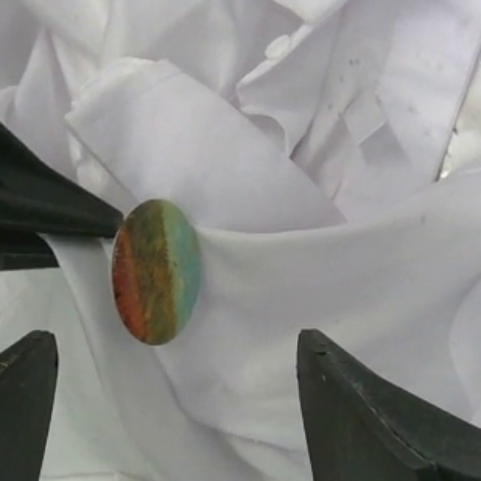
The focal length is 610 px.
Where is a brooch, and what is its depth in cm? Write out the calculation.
Location: (157, 271)
Edges: (157, 200), (157, 344)
Apparent size = 344 − 200 = 144 px
Real size ≈ 4.2 cm
Depth = focal length × real size / apparent size = 610 × 4.2 / 144 = 17.8 cm
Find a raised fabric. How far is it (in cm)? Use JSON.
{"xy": [351, 277], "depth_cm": 20.1}
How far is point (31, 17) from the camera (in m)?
0.249
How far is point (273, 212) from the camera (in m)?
0.203
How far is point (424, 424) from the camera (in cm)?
8.7
